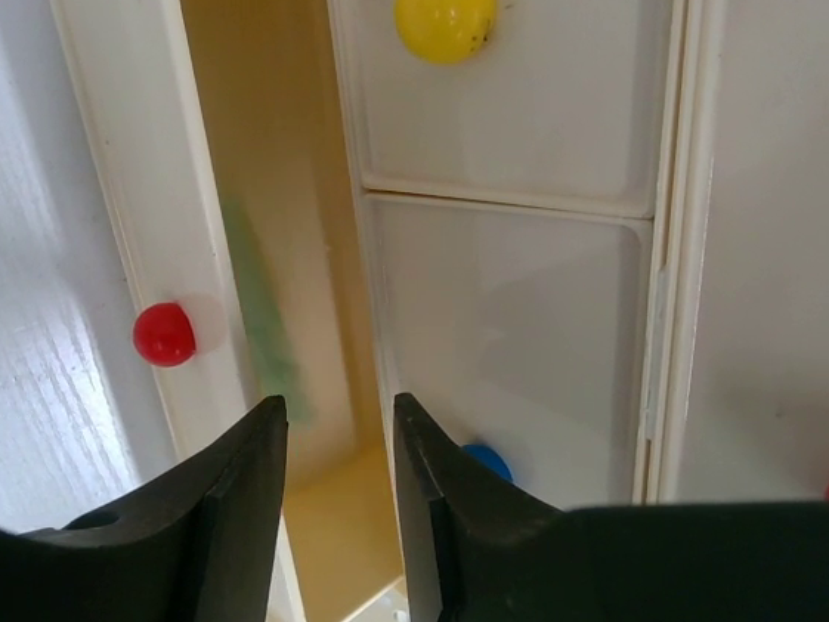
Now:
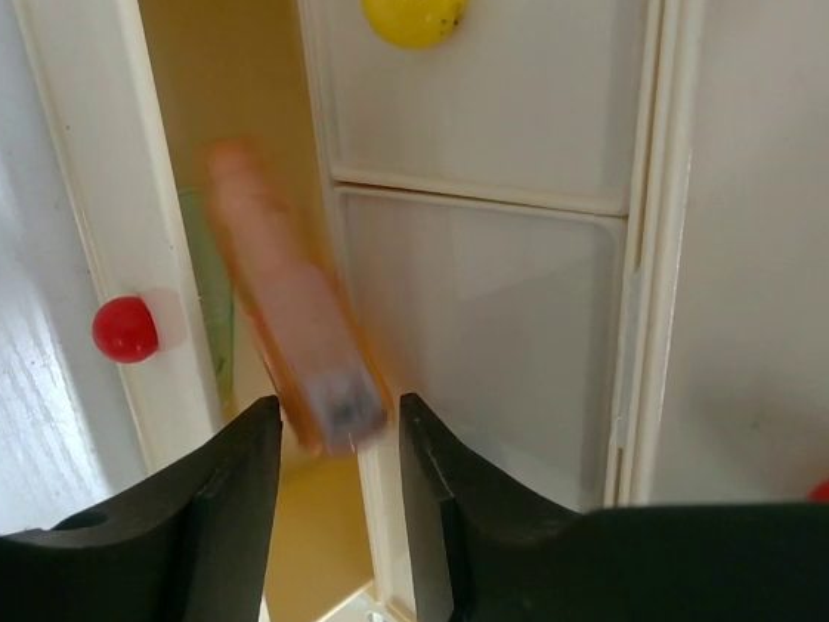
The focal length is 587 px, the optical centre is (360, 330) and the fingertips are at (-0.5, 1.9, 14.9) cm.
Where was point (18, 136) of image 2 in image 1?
[59, 152]
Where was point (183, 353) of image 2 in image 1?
[221, 357]
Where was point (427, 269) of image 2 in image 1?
[455, 271]
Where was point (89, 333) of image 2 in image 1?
[128, 338]
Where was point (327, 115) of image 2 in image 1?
[357, 126]
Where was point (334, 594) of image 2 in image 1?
[365, 590]
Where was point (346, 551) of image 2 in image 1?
[376, 547]
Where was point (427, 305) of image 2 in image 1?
[455, 304]
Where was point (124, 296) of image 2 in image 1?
[163, 302]
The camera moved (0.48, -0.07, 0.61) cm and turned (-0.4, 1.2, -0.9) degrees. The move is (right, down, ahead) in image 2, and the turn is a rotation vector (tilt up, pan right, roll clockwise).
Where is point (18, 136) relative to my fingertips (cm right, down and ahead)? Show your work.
Same point in image 1: (59, 152)
Lens distortion: small
With the camera's turn undone = (59, 152) rotated by (0.4, -1.2, 0.9) degrees = (46, 141)
Disparity in x = 46 - 18 = 28 px
Pixels from centre = 46 - 360 = -314 px
Depth = (focal length · move right - pixels from centre · move ahead) / disparity = (587 · 0.48 - (-314) · 0.61) / 28 = (281.76 - (-191.54)) / 28 = 473.3 / 28 = 16.9 cm
Right of the camera ≈ -10.0 cm
Down from the camera ≈ -5.7 cm
Offset = (right, down, depth) - fingertips = (-10.0, -5.7, 16.9) - (-0.5, 1.9, 14.9) = (-9.5, -7.6, 2.0) cm
Would the fingertips close on that exact spot? no
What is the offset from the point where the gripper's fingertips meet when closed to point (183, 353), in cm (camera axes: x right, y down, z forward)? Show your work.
Same point in image 1: (221, 357)
Lens distortion: small
With the camera's turn undone = (221, 357) rotated by (0.4, -1.2, 0.9) degrees = (208, 351)
Disparity in x = 208 - 183 = 25 px
Pixels from centre = 208 - 360 = -152 px
Depth = (focal length · move right - pixels from centre · move ahead) / disparity = (587 · 0.48 - (-152) · 0.61) / 25 = (281.76 - (-92.72)) / 25 = 374.48 / 25 = 15.0 cm
Right of the camera = (x - centre x) · depth / focal length = (183 - 360) · 15.0 / 587 = -4.5 cm
Down from the camera = (y - centre y) · depth / focal length = (353 - 330) · 15.0 / 587 = 0.6 cm
Offset = (right, down, depth) - fingertips = (-4.5, 0.6, 15.0) - (-0.5, 1.9, 14.9) = (-4.0, -1.3, 0.1) cm
Would the fingertips close on that exact spot? maybe
